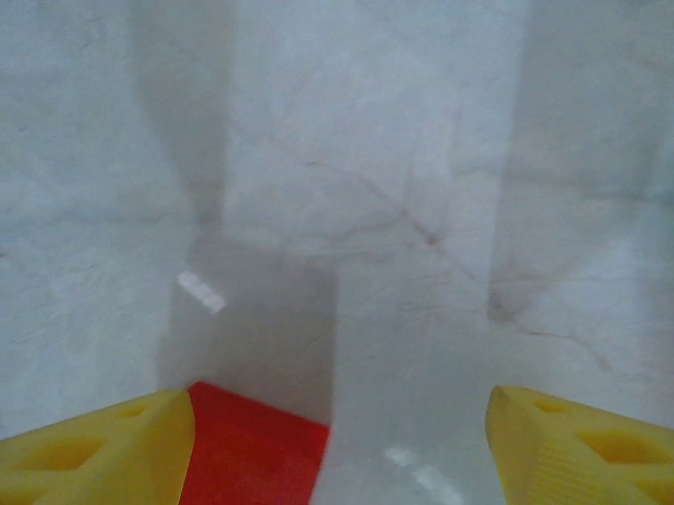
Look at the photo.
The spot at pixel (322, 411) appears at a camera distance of 10.7cm.
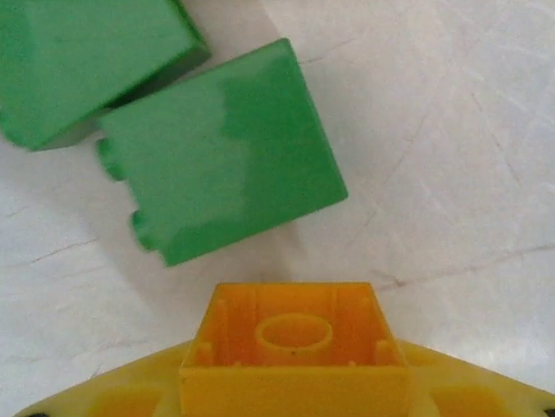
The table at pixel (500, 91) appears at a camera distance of 9.2cm.
